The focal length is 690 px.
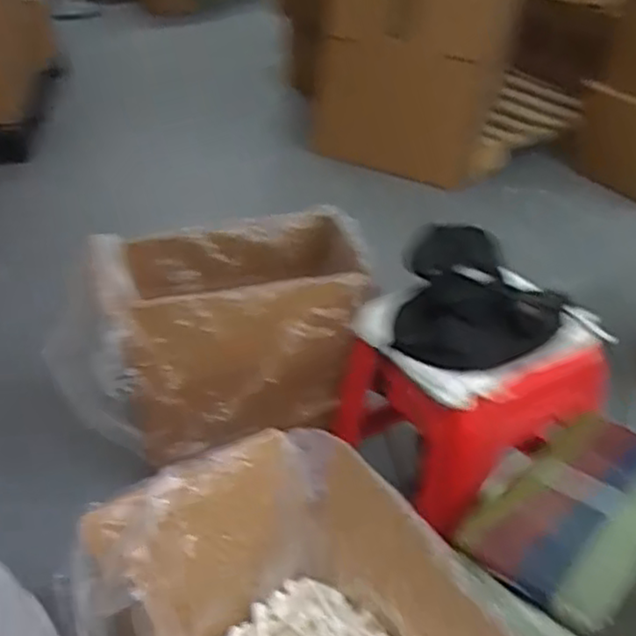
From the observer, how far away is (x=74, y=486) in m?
1.93

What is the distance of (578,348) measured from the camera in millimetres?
1049

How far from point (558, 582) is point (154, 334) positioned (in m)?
0.75

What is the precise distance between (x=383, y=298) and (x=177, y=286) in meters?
0.49

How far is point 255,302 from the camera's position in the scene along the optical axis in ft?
3.94

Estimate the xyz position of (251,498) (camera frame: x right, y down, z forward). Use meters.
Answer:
(-0.090, 0.244, 0.914)

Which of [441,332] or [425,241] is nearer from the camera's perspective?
[441,332]

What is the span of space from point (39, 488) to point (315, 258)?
113.8 cm

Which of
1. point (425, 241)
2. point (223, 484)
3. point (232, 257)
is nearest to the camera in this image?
point (223, 484)

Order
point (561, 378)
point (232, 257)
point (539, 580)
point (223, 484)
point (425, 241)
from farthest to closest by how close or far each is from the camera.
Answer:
point (232, 257)
point (425, 241)
point (561, 378)
point (223, 484)
point (539, 580)

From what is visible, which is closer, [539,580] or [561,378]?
[539,580]

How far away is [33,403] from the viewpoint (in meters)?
1.97

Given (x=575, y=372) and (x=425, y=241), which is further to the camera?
(x=425, y=241)

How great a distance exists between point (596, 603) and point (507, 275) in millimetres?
614

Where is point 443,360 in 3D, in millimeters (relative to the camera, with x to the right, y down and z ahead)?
(180, 63, 1022)

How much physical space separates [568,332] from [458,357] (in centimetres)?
17.5

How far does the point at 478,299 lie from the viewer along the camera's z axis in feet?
3.39

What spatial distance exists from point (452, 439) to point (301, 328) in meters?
0.35

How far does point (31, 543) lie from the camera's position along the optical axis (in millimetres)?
1916

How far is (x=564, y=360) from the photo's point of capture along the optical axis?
1.03m

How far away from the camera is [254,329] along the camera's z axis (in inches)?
48.19

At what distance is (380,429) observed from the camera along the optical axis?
1.40 m

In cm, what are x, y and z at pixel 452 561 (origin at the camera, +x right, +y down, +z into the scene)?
(14.8, 26.8, 75.2)
